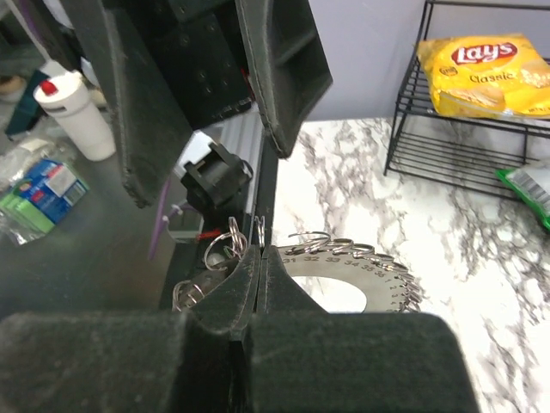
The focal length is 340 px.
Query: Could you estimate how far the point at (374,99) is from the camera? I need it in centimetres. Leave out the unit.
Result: 70.5
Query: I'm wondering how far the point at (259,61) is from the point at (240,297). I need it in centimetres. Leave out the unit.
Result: 7.6
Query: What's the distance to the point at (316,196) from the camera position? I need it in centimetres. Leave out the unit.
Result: 59.9
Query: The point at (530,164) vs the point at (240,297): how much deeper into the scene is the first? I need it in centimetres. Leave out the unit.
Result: 40.5
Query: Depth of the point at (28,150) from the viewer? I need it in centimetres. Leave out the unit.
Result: 66.8
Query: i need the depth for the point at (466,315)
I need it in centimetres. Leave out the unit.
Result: 44.6
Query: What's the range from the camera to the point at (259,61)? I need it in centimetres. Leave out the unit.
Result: 11.2
